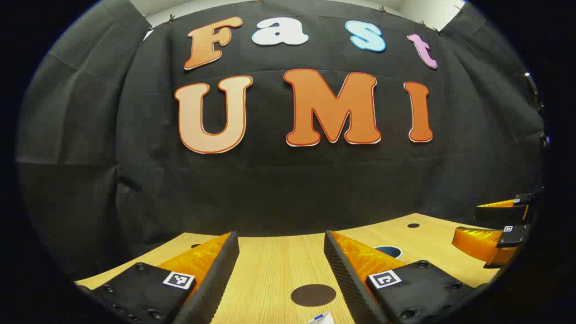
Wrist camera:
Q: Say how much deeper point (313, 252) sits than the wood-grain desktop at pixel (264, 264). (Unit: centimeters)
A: 6.3 centimeters
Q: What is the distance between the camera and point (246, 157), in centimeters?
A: 65.2 centimeters
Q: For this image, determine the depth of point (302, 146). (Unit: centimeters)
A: 66.5 centimeters
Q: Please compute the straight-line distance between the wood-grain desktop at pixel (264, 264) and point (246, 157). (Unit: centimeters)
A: 42.4 centimeters
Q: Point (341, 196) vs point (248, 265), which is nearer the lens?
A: point (248, 265)
